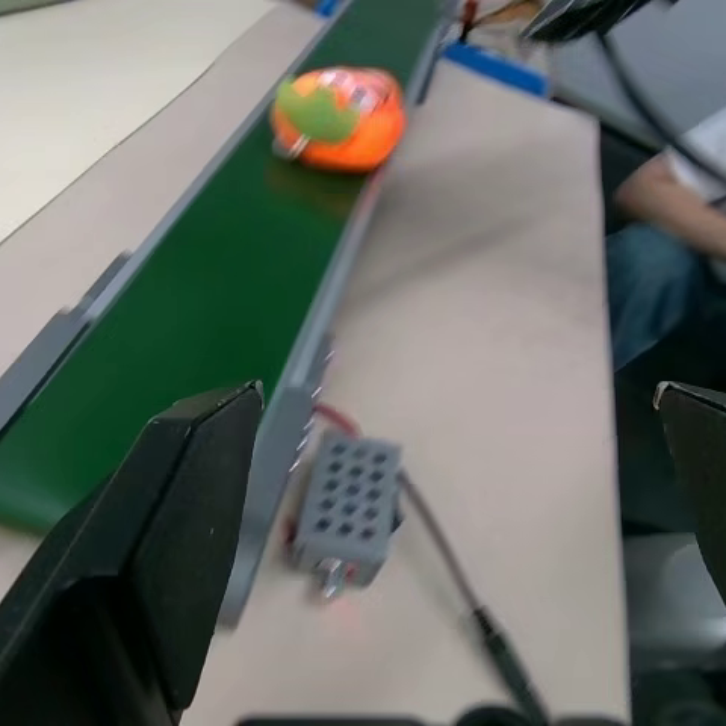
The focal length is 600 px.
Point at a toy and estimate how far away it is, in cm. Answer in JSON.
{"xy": [336, 117], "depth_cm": 35.4}
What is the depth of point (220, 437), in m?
0.082
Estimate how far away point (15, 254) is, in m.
0.341
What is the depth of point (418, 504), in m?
0.297
